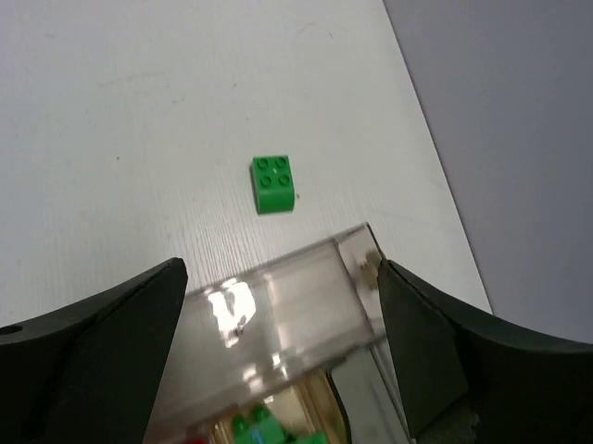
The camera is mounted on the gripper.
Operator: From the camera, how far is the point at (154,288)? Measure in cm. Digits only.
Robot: 11.7
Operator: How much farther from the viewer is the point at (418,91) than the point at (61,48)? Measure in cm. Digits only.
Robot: 8.6
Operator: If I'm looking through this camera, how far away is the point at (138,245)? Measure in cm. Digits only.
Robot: 29.0
